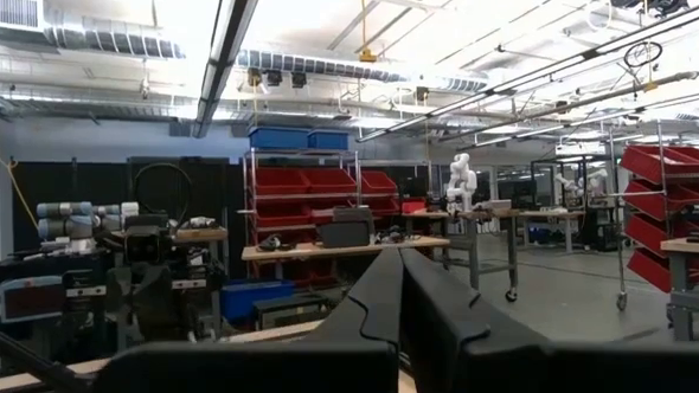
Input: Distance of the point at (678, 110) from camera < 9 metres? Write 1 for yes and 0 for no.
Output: 1
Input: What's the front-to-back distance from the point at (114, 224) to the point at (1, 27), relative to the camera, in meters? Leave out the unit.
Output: 0.53
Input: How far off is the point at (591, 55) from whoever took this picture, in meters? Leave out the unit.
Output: 3.97
